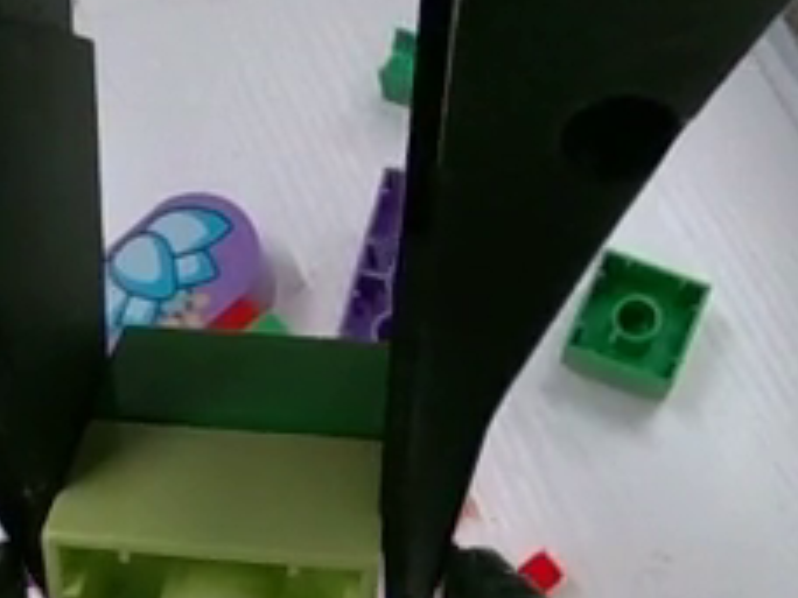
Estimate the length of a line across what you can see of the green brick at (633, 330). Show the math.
Physical size ~ 3.5 cm
Edges: (614, 382), (657, 267)
Size in the image = sqrt((657 - 614)**2 + (382 - 267)**2) = 123 px
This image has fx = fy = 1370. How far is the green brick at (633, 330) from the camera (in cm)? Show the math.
Depth = focal length * physical size / size in the image = 1370 * 3.5 / 123 = 39.0 cm
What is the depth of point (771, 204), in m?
0.403
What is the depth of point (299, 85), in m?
0.432
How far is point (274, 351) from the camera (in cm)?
15.8
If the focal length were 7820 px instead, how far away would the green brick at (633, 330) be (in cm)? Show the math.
Depth = focal length * physical size / size in the image = 7820 * 3.5 / 123 = 222.5 cm
